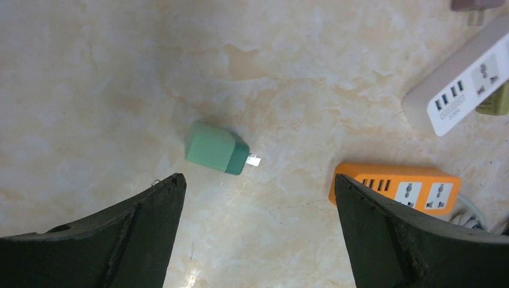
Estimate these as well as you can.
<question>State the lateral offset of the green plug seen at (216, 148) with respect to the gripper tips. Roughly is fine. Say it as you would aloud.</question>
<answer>Left: three centimetres.</answer>
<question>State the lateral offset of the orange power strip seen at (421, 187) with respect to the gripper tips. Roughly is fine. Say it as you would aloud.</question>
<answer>Right: eighteen centimetres.</answer>
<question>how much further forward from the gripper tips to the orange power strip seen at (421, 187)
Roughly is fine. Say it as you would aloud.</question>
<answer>Seven centimetres.</answer>
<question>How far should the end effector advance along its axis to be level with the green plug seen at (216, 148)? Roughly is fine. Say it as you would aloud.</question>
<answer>Four centimetres.</answer>
